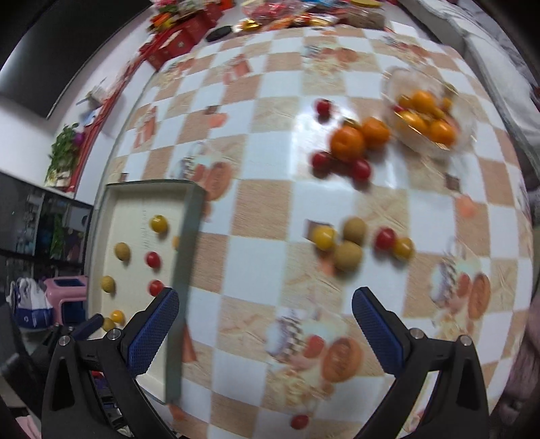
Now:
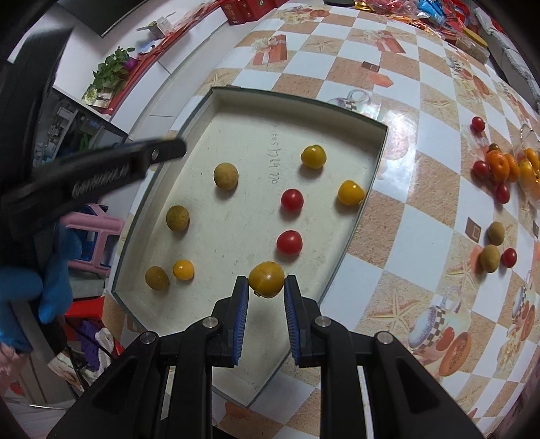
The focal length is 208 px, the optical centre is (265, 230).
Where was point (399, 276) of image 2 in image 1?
[235, 297]
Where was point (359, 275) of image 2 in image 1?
[205, 302]
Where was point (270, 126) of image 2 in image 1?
[141, 205]
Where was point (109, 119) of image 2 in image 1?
[73, 196]
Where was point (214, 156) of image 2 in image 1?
[118, 236]
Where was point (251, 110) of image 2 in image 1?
[132, 193]
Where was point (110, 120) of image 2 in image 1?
[74, 197]
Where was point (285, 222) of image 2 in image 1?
[155, 274]
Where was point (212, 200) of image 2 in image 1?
[122, 268]
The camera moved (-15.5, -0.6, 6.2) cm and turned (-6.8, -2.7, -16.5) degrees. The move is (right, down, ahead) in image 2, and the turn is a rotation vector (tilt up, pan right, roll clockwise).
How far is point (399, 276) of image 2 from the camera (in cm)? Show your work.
In image 1: (235, 297)
Lens distortion: too large to triangulate
Depth by eye ≈ 15.4 cm
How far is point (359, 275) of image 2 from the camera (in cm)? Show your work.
In image 1: (205, 302)
Lens distortion: too large to triangulate
Depth by eye ≈ 16.5 cm
